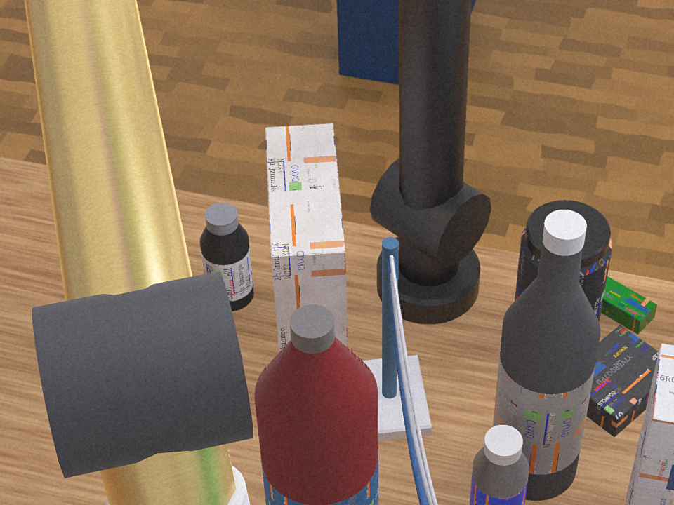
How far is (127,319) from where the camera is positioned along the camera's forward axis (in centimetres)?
62.3

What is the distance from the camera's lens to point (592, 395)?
4.075 ft

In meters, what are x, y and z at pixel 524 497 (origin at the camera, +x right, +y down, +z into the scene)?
(0.153, 0.200, 1.142)

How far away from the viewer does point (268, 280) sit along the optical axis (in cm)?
138.4

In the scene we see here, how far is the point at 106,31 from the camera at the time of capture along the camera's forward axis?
29.31 inches

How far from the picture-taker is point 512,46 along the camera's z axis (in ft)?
9.855

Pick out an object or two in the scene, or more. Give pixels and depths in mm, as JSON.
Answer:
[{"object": "box", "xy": [305, 224], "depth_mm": 1161}]

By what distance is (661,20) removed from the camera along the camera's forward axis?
3053 millimetres

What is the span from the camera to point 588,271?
122.2 cm

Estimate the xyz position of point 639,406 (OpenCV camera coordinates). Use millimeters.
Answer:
(270, 137, 1247)

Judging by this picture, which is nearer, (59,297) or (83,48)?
(83,48)

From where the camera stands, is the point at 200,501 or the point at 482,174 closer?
the point at 200,501

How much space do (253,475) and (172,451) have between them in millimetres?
599

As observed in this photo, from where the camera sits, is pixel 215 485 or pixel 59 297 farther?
pixel 59 297

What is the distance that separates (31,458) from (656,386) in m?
0.557

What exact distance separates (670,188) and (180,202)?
147.6cm

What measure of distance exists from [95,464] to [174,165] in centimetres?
217.2

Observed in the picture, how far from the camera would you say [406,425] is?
1.116m
